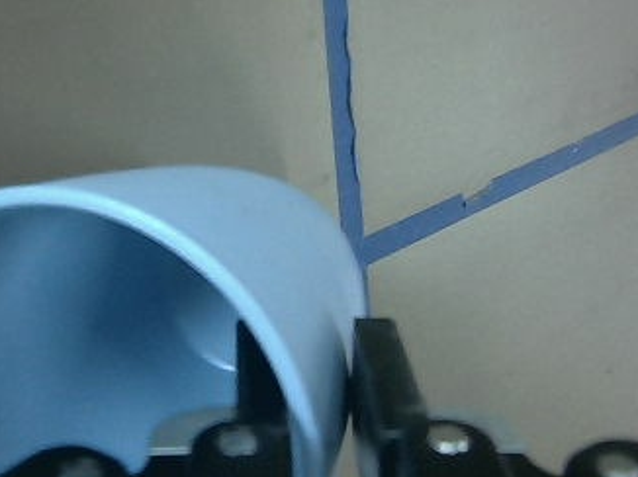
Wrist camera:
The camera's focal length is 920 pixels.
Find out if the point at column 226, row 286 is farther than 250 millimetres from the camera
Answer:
No
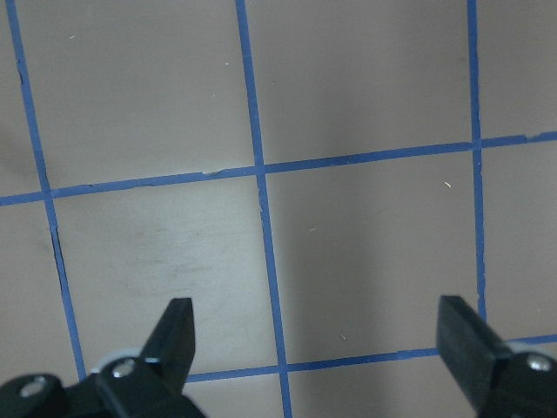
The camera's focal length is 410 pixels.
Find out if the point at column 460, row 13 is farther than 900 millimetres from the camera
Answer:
No
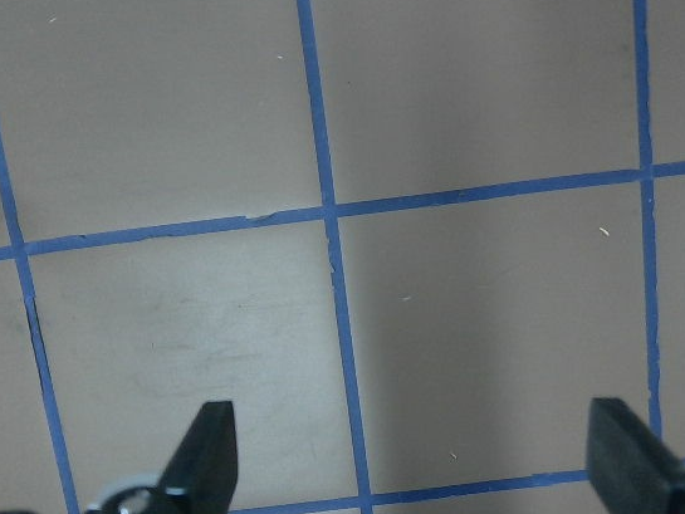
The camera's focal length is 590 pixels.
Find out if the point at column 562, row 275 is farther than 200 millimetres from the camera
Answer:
Yes
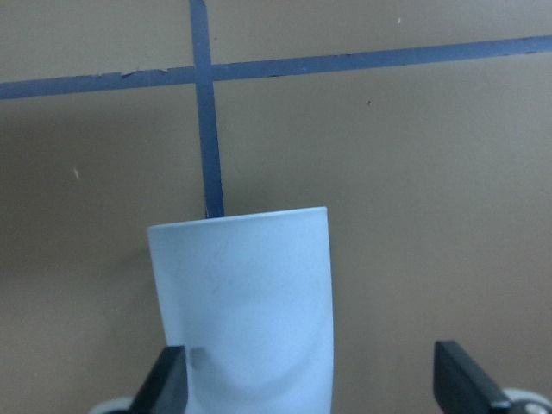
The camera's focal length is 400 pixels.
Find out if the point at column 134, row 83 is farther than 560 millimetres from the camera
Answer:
No
